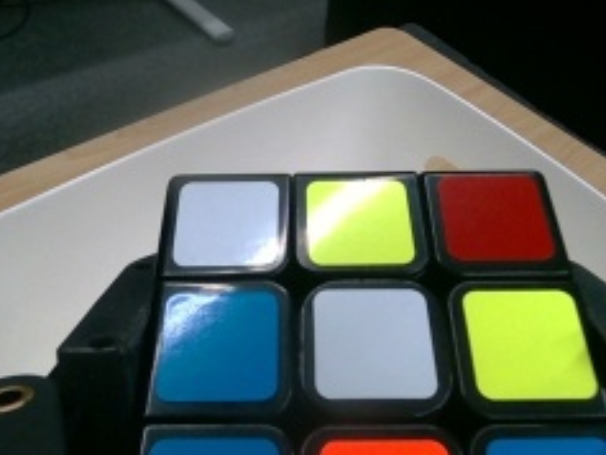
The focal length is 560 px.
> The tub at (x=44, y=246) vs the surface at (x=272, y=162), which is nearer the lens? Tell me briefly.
Going with the tub at (x=44, y=246).
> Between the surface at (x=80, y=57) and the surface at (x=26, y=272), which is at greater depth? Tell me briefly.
I think the surface at (x=80, y=57).
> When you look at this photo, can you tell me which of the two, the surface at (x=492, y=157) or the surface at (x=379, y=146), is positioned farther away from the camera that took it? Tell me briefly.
the surface at (x=379, y=146)
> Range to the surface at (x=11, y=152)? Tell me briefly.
Maybe 132 cm.
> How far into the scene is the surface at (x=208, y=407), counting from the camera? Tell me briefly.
7 cm.
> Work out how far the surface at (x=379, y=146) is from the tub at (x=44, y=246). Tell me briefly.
Around 20 cm.
